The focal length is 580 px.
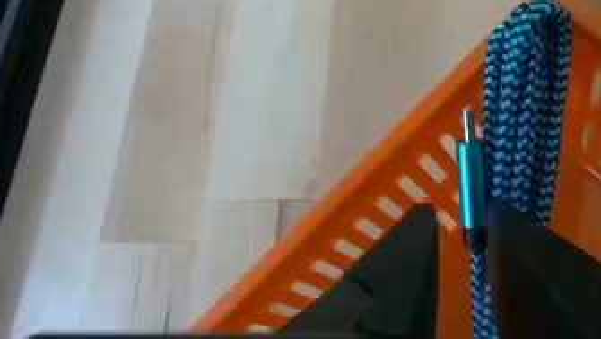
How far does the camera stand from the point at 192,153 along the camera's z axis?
0.201m

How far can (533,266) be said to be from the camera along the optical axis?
0.074 meters

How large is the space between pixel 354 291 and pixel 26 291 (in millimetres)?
175

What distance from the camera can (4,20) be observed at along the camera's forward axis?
0.865 ft

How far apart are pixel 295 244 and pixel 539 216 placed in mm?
49

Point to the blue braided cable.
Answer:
(519, 119)

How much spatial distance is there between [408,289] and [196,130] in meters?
0.143

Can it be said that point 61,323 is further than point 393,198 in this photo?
Yes

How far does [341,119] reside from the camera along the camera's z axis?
17.7cm

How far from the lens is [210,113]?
0.202 meters

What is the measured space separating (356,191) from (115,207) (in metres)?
0.114

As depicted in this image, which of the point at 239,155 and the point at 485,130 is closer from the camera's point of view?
the point at 485,130

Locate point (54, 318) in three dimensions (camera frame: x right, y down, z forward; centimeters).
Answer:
(-7.7, 4.7, 20.6)

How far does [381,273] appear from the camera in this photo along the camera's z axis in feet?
0.250

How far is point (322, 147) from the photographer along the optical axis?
178mm

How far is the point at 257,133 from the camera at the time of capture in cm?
19.1

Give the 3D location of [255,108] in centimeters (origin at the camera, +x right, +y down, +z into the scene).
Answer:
(-1.4, -2.0, 19.4)

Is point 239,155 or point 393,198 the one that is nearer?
point 393,198
